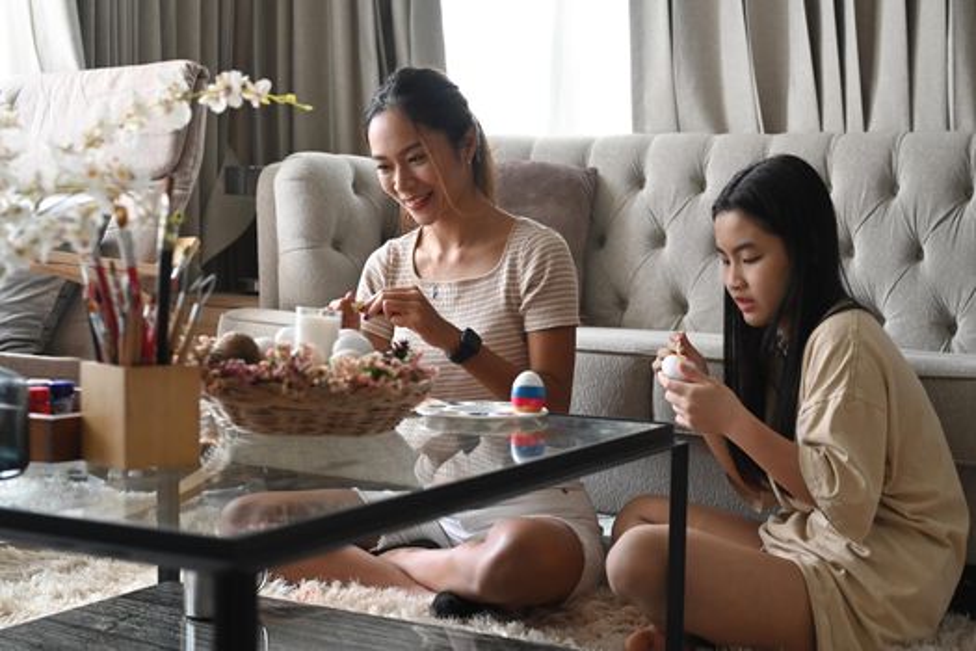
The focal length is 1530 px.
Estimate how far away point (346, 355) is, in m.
1.820
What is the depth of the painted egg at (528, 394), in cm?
195.4
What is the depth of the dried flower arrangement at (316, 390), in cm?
168.4
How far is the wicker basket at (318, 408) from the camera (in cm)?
169.2
